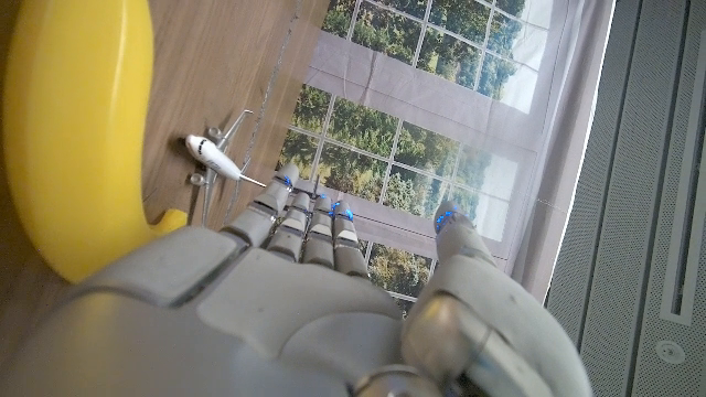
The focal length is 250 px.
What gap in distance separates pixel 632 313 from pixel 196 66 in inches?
65.02

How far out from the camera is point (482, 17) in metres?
0.753

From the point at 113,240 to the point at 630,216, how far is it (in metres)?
1.744

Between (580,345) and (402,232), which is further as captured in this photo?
(580,345)

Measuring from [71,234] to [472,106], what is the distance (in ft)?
2.750

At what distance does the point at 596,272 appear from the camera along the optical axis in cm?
120.4

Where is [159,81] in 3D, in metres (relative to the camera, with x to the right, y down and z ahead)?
(-0.123, -0.073, 0.154)

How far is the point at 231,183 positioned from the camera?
1.109 feet

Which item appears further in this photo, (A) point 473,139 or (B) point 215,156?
(A) point 473,139

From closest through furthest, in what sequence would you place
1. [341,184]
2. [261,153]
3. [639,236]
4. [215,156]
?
[215,156]
[261,153]
[341,184]
[639,236]

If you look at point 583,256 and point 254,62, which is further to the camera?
point 583,256

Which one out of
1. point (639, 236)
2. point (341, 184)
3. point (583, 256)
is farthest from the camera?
point (583, 256)

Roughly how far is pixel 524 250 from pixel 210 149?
861mm

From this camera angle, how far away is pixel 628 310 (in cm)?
107.3

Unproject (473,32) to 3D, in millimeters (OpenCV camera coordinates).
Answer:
(352, -488, 745)

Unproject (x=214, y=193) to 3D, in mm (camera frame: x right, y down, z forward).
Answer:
(-170, -15, 294)

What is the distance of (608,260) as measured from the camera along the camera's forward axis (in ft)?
3.860

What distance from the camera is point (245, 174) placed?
39.2 cm

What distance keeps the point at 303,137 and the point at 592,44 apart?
97.9cm

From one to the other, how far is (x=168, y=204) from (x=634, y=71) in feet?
6.723

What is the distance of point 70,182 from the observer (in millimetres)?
92

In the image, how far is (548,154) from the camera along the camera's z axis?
2.564ft

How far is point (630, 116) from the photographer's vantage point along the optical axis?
126.4 cm
